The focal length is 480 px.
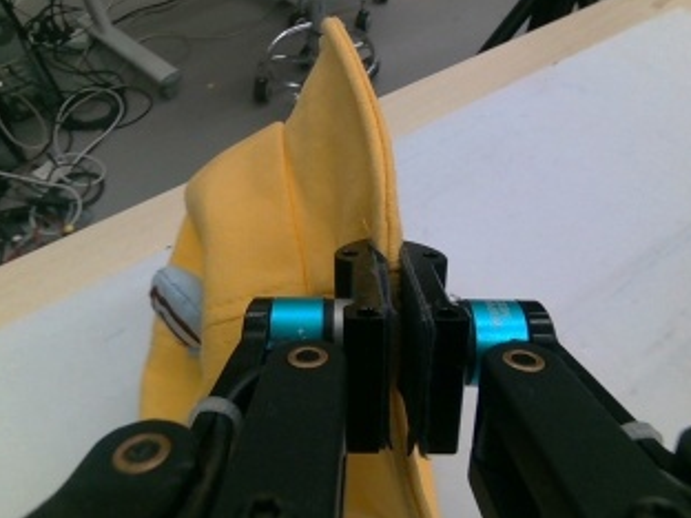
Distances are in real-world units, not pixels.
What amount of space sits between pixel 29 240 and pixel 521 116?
1.157 metres

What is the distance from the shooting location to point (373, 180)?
12.2 centimetres

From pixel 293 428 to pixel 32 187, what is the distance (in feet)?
4.696

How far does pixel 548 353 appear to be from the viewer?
73mm

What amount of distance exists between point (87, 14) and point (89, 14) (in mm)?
117

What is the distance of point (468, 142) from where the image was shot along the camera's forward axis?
1.345ft

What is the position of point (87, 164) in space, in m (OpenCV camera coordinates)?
(-0.694, -0.253, 1.277)

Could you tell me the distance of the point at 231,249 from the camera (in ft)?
0.513

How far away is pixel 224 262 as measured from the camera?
0.155 metres

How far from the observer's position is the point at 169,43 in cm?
160.7

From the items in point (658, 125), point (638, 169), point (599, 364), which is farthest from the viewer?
point (658, 125)

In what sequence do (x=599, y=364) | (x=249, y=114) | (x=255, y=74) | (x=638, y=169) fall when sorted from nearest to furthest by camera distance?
(x=599, y=364) < (x=638, y=169) < (x=249, y=114) < (x=255, y=74)

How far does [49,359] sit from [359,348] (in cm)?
29.5

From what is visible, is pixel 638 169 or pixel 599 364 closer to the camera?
pixel 599 364

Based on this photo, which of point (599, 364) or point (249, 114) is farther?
point (249, 114)

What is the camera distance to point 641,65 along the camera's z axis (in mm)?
469

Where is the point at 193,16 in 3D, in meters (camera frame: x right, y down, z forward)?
(-0.542, -0.865, 1.699)

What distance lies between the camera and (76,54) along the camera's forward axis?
1560 millimetres

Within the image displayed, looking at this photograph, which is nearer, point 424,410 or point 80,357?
point 424,410

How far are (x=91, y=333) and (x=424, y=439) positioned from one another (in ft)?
0.952

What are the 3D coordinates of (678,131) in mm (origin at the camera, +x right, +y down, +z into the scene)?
(287, -110, 415)

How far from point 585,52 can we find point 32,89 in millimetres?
1448

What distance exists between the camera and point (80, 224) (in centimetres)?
117.3
